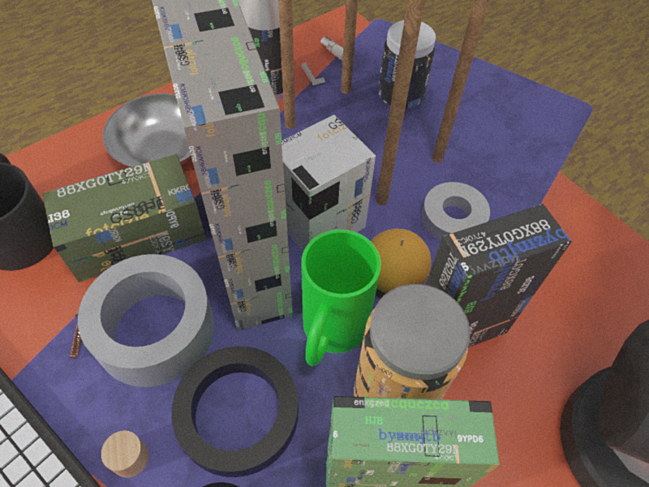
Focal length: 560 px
By what amount is the bowl located at 146,131 deeper than the box located at 410,442?

36.9 cm

For this image, is point 427,296 less than 59 cm away from the camera?

Yep

Quick one: depth of point 611,357?

54.0 cm

Which one is closer up, point 167,290 or point 246,52?

Point 246,52

